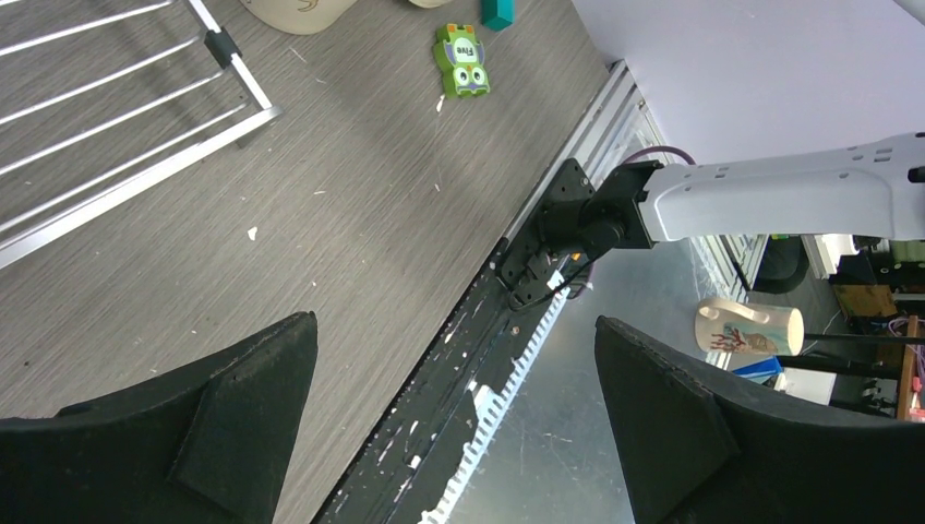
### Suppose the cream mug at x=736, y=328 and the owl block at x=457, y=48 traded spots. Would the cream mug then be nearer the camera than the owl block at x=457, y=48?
Yes

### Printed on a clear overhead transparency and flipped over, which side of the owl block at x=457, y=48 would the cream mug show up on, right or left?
Left

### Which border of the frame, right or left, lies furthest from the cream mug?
Left

